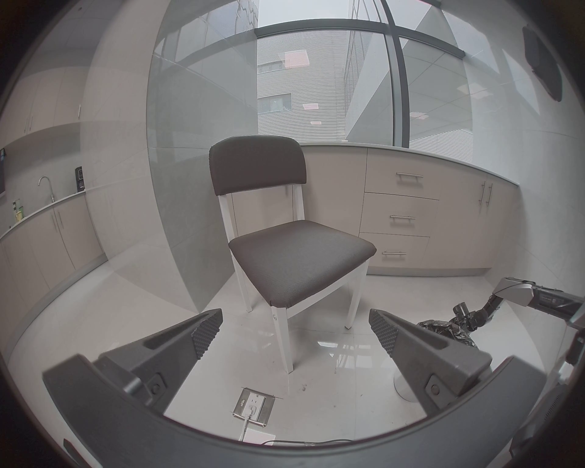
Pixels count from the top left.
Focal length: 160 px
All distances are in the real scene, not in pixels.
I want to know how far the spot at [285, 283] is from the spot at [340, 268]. approx. 14.3 cm
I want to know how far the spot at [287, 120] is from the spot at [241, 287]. approx. 131.3 cm
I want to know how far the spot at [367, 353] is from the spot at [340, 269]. approx. 47.9 cm
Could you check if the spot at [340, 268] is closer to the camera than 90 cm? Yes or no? yes
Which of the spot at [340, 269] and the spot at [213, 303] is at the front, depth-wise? the spot at [340, 269]
